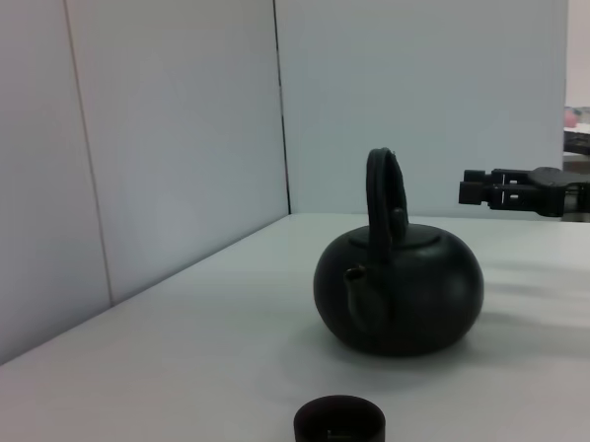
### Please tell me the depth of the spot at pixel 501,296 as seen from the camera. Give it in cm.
56.8 cm

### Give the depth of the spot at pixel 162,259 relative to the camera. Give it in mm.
701 mm

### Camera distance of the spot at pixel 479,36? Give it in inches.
31.5 in

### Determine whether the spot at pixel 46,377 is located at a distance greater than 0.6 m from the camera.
no

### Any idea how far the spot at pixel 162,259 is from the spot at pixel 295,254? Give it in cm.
16.5 cm

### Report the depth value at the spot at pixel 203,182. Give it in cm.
76.4 cm

